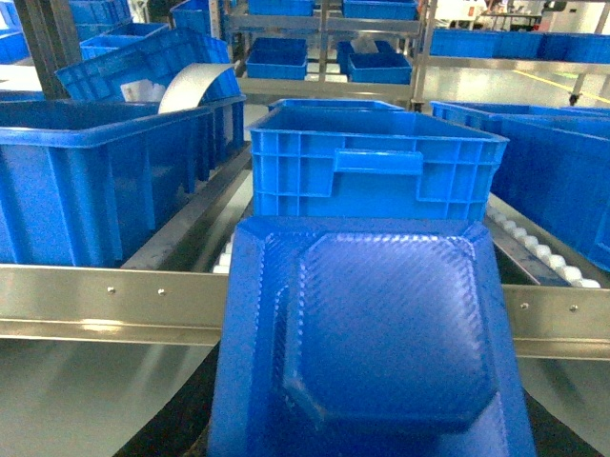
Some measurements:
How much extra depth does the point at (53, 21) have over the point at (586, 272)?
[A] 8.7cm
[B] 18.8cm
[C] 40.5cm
C
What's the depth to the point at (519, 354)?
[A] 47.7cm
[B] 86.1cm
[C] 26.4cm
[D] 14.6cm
A
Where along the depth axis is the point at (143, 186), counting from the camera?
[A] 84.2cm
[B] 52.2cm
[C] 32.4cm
B
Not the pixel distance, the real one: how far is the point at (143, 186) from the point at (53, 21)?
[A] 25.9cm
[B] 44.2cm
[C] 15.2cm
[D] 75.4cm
D
